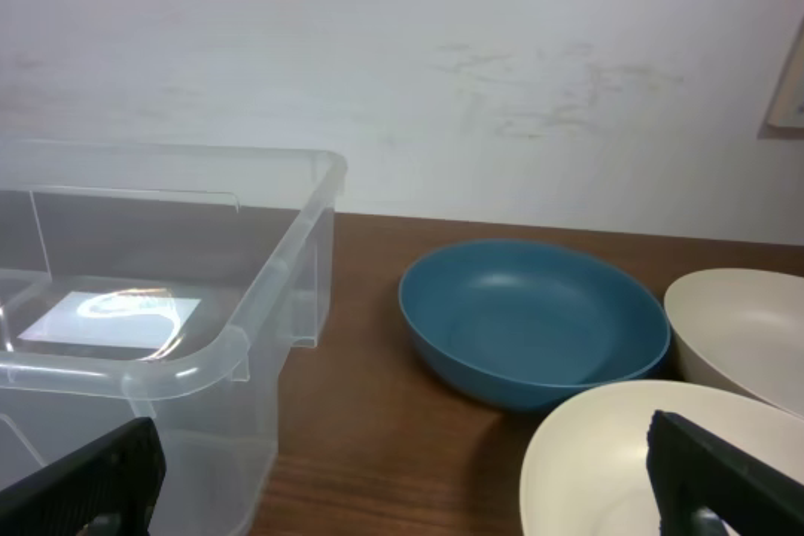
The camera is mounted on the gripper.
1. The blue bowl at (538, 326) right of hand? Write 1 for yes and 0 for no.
1
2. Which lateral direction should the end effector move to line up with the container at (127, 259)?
Left.
